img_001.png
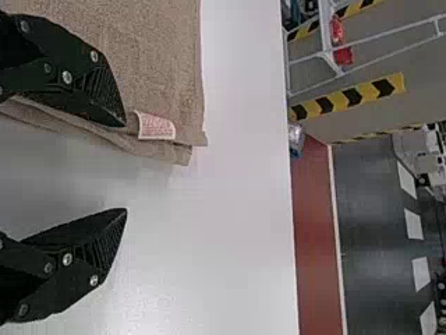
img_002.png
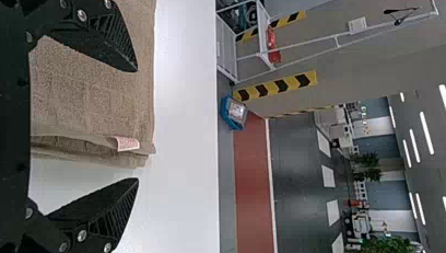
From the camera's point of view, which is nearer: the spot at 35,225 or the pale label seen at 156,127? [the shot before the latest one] spot at 35,225
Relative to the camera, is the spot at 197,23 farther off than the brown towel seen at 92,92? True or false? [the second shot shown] true
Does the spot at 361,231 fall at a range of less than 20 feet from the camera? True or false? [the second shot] false
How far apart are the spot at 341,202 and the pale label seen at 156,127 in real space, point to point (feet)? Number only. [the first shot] 10.3
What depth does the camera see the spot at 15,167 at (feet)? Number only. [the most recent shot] 0.3
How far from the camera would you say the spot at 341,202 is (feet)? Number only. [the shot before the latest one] 10.1
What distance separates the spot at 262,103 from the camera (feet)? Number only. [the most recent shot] 7.9
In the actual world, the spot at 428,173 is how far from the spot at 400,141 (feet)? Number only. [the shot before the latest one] 7.4
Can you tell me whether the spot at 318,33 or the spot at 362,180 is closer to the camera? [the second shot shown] spot at 318,33
